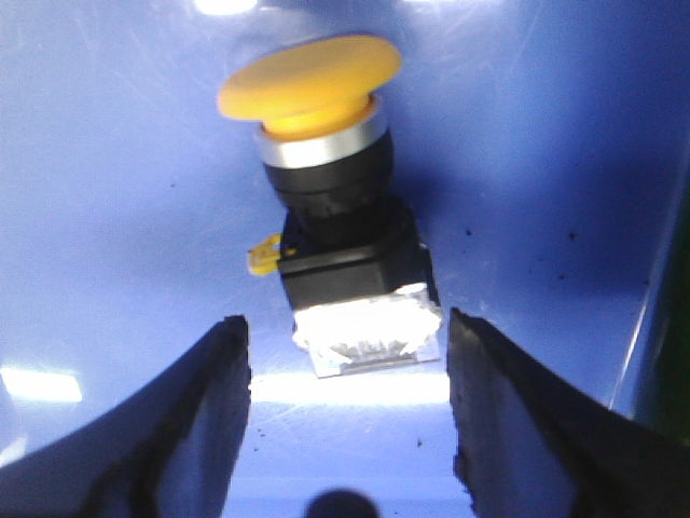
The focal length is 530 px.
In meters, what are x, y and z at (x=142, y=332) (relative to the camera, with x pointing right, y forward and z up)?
(-0.063, 0.164, -0.030)

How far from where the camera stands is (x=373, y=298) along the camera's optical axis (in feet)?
0.39

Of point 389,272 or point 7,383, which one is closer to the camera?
point 389,272

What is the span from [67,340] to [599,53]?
0.549 feet

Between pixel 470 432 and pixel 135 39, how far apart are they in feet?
0.38

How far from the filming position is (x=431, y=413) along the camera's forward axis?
175 mm

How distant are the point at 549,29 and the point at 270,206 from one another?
0.08m

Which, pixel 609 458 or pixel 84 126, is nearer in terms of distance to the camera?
pixel 609 458

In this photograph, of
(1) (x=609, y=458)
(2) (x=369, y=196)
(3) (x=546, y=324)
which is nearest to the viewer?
(1) (x=609, y=458)

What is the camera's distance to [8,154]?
0.14m

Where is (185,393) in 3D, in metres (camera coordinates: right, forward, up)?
(-0.026, 0.087, -0.026)

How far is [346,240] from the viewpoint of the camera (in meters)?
0.12

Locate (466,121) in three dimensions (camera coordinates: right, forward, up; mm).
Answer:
(30, 131, 28)

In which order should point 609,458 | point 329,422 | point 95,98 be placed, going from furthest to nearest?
point 329,422, point 95,98, point 609,458

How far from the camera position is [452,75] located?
12.7cm

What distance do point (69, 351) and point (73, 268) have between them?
1.21 inches

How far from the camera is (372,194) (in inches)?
4.38

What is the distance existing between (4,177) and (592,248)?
0.16 m

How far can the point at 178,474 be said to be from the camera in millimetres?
79

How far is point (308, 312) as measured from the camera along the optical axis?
121 millimetres

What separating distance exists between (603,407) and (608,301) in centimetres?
7.7

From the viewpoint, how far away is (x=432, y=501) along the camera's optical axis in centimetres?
19.1

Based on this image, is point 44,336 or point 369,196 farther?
point 44,336
